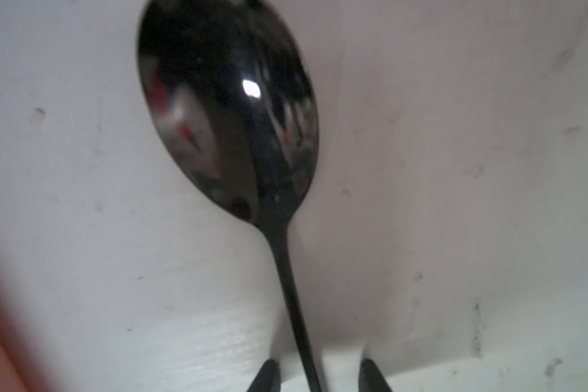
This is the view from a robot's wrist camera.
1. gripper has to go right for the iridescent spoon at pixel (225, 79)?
Nope.
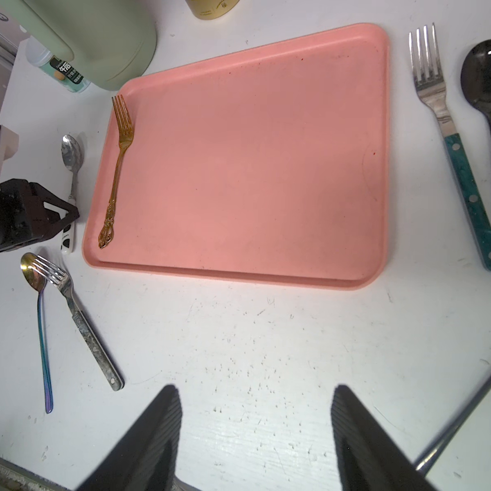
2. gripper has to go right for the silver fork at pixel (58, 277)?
Nope.
